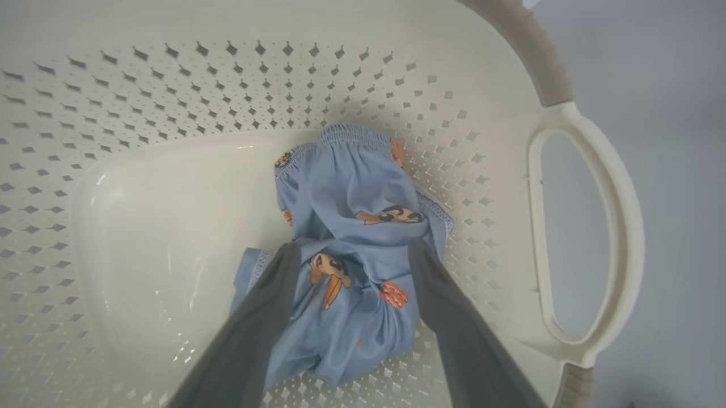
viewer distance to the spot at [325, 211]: 0.135 metres
